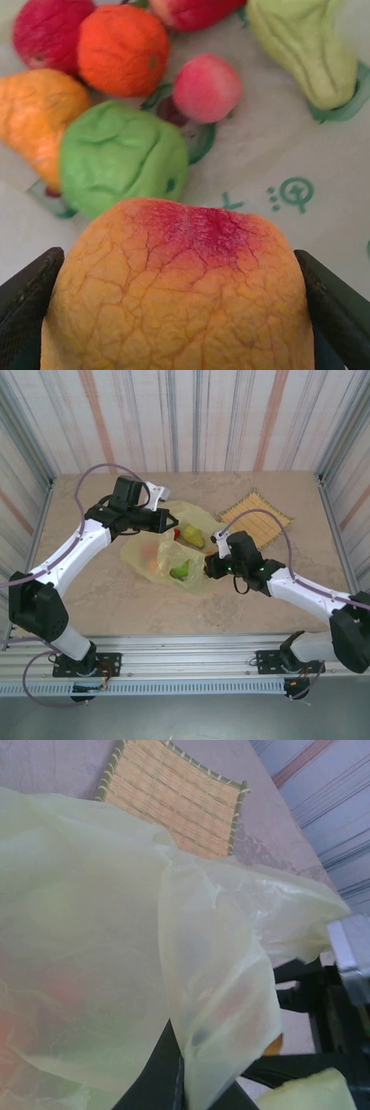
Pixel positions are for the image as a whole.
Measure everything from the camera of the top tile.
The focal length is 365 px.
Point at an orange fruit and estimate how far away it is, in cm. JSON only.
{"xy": [180, 287], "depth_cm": 7.0}
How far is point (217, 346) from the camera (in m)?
0.065
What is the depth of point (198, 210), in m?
0.092
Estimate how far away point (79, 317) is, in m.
0.072
